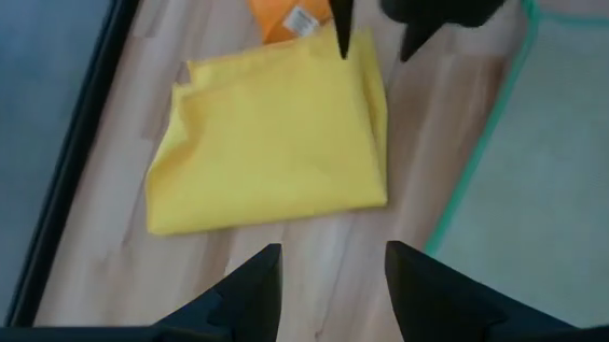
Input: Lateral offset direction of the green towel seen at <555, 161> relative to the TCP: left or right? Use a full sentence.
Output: Relative to my fingers, the green towel seen at <555, 161> is on my right.
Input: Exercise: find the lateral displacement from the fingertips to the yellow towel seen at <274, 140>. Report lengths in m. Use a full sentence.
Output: The side-to-side move that centers the gripper on the yellow towel seen at <274, 140> is 0.034 m left.
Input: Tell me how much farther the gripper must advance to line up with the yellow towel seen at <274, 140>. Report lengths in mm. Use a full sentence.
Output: The forward offset of the yellow towel seen at <274, 140> from the gripper's fingertips along the gripper's pointing direction is 213 mm.
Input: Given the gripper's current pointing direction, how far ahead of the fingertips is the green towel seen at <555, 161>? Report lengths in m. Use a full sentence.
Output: Counting only the direction the gripper points, the green towel seen at <555, 161> is ahead of the jaw tips by 0.127 m.
